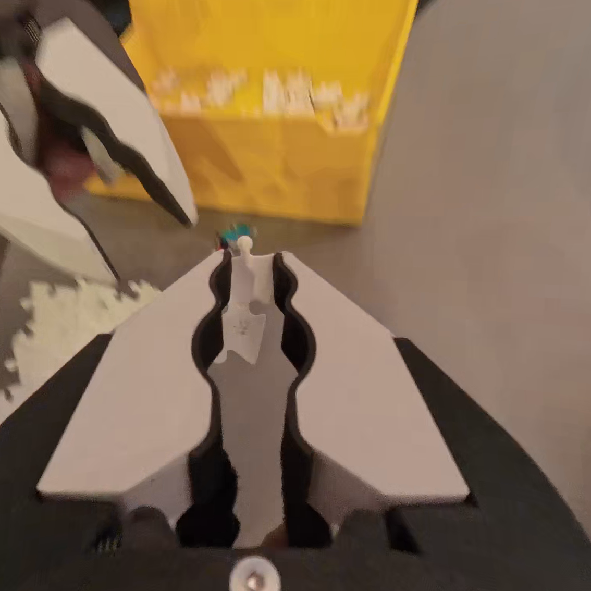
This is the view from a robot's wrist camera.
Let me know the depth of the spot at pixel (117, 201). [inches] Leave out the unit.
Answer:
14.7
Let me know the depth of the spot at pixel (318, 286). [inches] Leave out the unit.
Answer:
4.5
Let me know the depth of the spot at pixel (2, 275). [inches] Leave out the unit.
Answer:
13.5
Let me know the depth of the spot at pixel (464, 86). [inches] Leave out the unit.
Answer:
15.9
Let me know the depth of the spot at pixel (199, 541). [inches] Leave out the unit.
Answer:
8.8
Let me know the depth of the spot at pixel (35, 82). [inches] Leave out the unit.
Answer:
7.0
